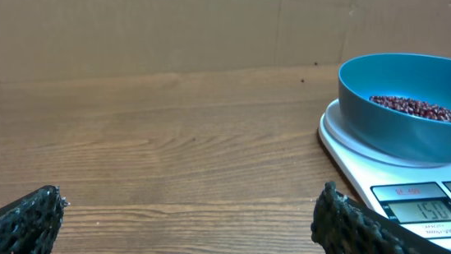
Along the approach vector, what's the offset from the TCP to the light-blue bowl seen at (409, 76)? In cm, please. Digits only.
26.7

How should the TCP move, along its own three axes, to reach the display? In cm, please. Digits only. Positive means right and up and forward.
[+21.5, -12.5, +11.0]

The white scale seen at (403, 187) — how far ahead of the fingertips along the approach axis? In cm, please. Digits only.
13.5

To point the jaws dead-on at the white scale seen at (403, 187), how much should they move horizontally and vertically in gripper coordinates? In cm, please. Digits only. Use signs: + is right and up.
[+21.6, -12.0]

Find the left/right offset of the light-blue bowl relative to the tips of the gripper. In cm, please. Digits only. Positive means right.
+29.2

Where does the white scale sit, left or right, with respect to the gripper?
right

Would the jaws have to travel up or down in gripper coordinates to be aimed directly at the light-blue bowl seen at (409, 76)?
down

